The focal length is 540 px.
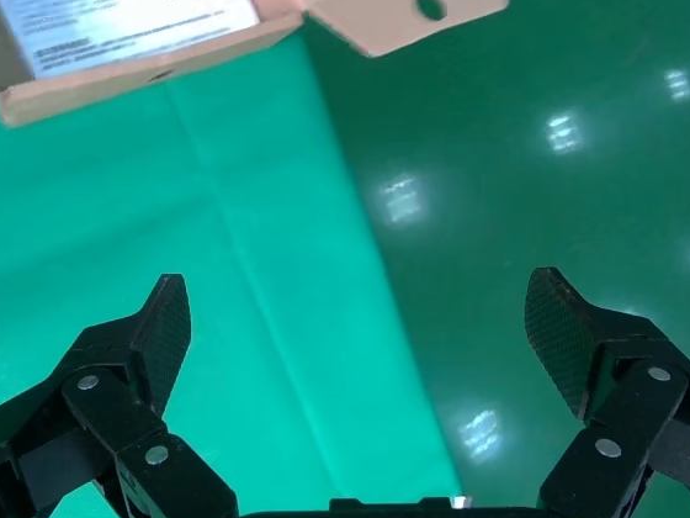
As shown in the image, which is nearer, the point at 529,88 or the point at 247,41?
the point at 247,41

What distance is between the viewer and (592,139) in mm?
499

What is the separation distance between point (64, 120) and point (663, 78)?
517 mm

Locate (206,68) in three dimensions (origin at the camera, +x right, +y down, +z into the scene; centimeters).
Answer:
(-9.4, -12.9, 35.9)

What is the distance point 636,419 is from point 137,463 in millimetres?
79

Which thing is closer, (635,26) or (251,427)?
(251,427)

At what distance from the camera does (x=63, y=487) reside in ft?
0.315

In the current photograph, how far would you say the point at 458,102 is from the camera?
457 mm

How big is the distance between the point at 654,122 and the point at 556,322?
0.473 metres

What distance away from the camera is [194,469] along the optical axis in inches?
3.07

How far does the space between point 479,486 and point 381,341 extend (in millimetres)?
173

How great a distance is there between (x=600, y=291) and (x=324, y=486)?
12.24 inches

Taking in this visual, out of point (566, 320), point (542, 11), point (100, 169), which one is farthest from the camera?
point (542, 11)

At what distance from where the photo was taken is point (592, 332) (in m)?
0.116

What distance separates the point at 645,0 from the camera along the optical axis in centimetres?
50.4

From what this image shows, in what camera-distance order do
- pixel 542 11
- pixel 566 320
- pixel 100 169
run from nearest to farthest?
pixel 566 320 → pixel 100 169 → pixel 542 11

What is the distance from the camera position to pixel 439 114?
1.476ft

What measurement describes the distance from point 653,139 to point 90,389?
55.6 centimetres

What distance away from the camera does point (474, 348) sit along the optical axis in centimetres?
47.8

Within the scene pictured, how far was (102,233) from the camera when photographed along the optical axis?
0.326 m

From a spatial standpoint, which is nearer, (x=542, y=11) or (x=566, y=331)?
(x=566, y=331)

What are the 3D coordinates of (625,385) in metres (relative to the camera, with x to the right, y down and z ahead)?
(0.050, 0.022, 0.097)

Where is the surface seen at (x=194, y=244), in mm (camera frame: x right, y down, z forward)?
(-101, -10, 355)
